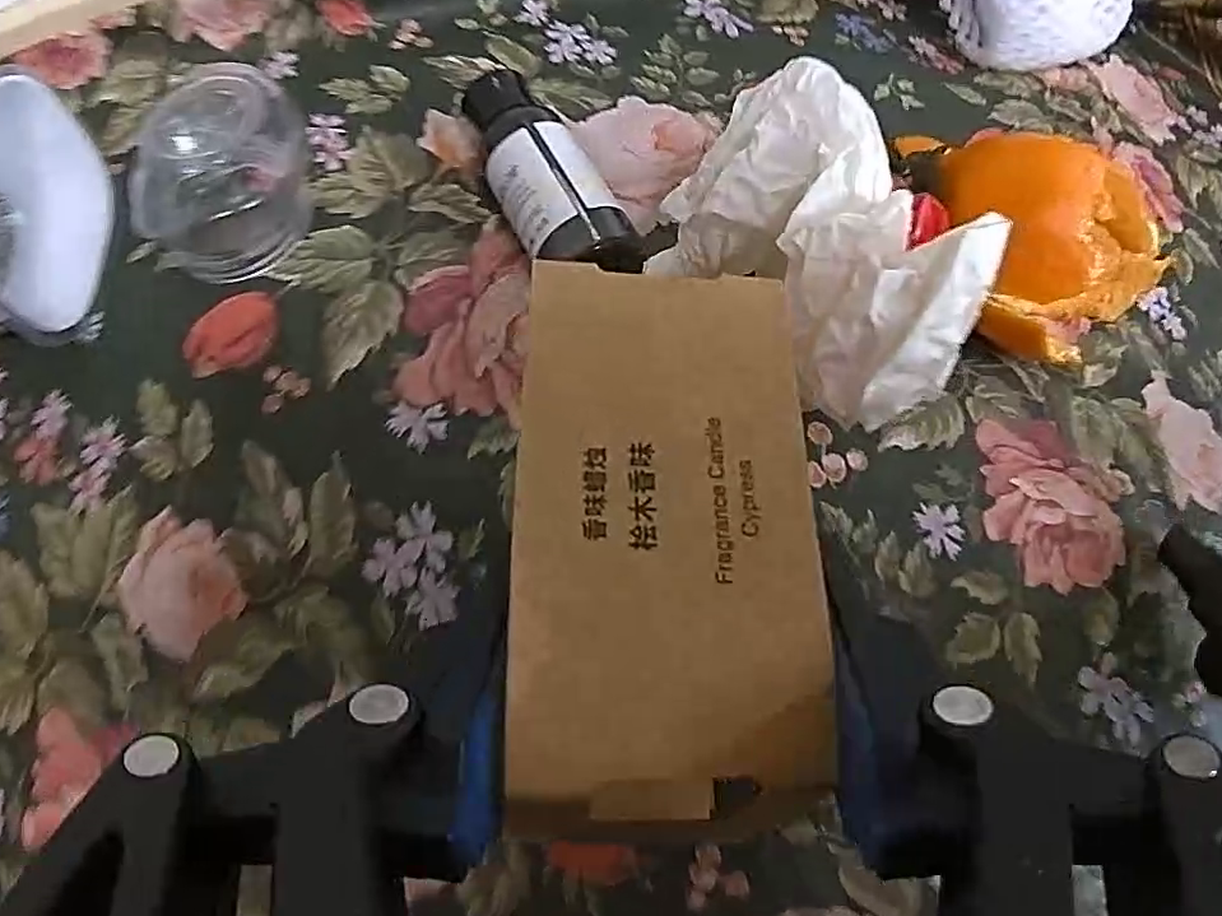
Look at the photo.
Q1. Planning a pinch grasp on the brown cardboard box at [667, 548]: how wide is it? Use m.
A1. roughly 0.036 metres

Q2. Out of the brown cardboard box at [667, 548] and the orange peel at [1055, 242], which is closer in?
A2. the brown cardboard box

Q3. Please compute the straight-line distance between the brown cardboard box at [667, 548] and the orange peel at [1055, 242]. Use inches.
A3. roughly 6.0 inches

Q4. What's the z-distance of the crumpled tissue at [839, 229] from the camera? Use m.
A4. roughly 0.159 metres

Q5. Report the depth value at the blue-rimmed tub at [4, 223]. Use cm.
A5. roughly 14.6 centimetres

